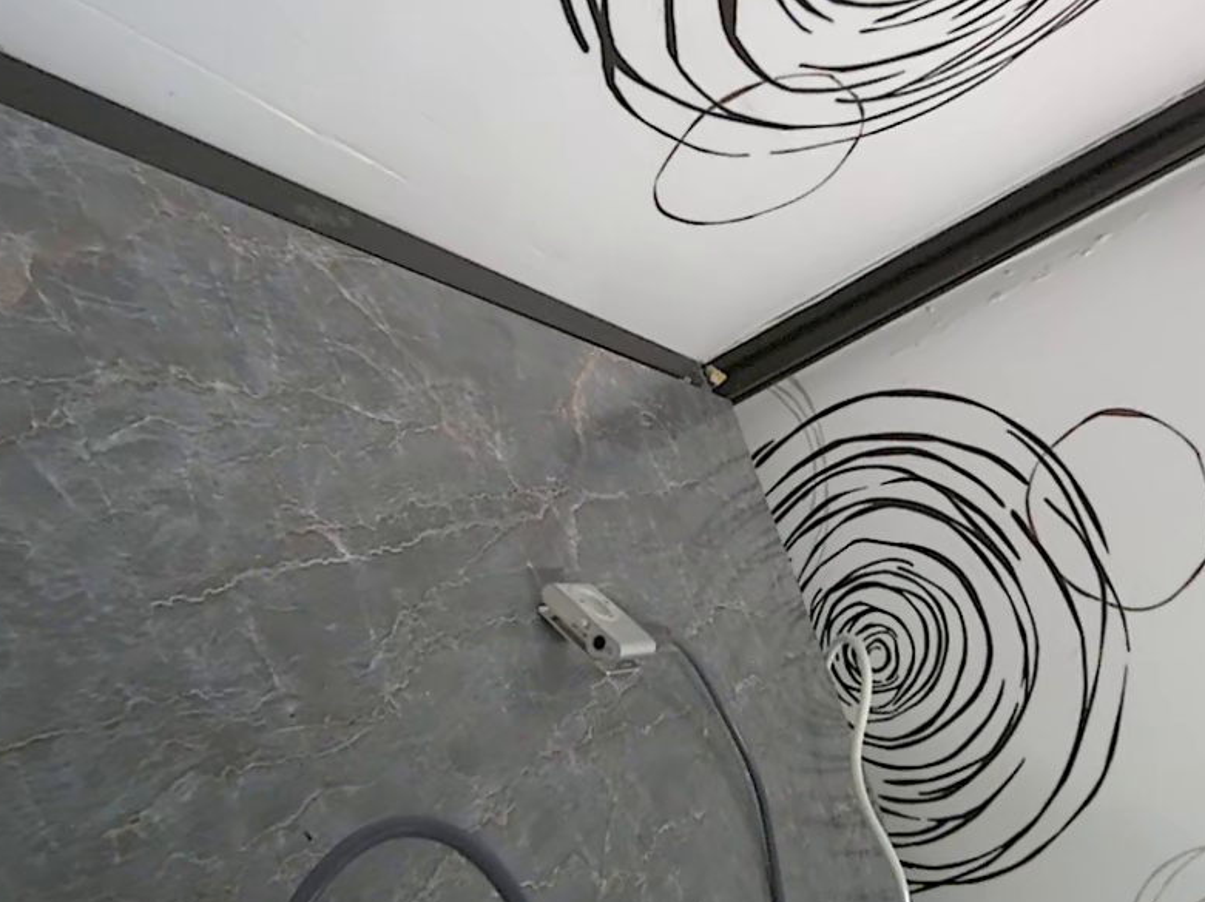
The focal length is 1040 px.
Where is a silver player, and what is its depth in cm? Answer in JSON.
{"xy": [600, 620], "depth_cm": 39.1}
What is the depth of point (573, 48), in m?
0.411
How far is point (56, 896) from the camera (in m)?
0.203
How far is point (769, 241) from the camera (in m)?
0.625
